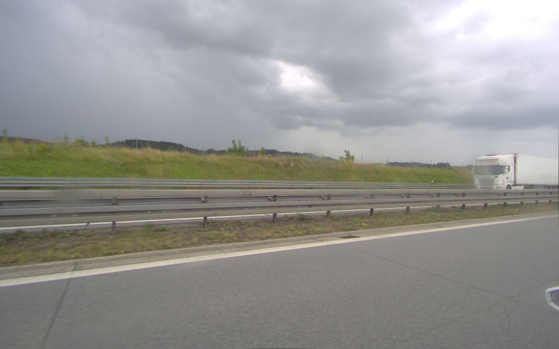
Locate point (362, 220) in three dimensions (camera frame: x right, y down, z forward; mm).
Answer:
(2566, 1344, 9113)

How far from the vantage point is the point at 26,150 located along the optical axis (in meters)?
19.8

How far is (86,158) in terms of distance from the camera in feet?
69.5

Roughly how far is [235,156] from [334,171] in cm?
1132

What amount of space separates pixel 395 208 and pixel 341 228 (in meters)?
4.63

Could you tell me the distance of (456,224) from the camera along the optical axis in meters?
9.25

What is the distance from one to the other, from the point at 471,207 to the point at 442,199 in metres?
2.33

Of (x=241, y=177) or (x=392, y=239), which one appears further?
(x=241, y=177)

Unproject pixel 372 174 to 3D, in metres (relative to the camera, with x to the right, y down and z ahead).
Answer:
(10.86, -0.26, 34.12)

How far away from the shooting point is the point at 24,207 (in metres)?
5.24

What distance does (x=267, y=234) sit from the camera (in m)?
6.99

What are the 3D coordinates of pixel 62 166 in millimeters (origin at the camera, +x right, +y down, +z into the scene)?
(-15065, -688, 19727)

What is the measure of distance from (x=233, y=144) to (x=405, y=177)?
869 inches

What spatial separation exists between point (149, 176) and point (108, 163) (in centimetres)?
383

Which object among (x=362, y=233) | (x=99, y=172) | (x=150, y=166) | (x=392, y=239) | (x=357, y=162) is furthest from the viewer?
(x=357, y=162)

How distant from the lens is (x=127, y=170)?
2164 cm

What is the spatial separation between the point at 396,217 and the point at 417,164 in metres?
35.5

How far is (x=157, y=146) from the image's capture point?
80.5 ft

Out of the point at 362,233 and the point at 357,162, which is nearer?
the point at 362,233

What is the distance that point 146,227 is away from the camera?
21.7ft

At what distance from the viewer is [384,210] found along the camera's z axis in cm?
1088

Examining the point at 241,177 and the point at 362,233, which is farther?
the point at 241,177

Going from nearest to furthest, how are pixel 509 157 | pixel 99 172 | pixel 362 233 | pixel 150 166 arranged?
1. pixel 362 233
2. pixel 99 172
3. pixel 150 166
4. pixel 509 157
